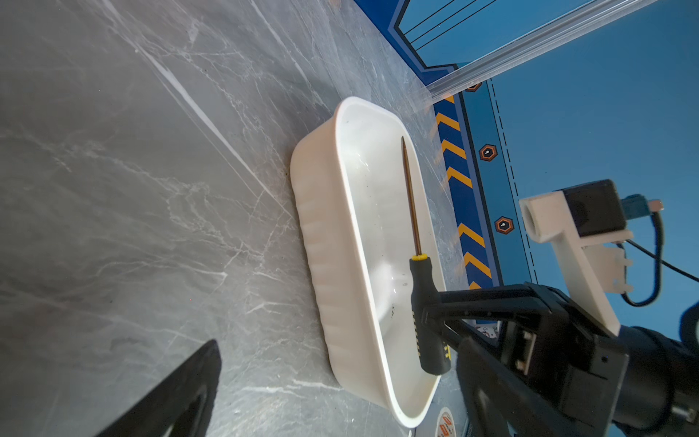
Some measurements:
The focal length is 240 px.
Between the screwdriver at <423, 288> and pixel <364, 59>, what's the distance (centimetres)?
Close to 33.6 cm.
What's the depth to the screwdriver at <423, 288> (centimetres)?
Somewhere near 20.9 cm.
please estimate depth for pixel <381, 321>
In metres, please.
About 0.287 m.
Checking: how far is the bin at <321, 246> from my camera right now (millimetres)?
Close to 191 mm.
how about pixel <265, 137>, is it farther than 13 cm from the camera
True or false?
True.
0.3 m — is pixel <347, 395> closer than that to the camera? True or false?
True.
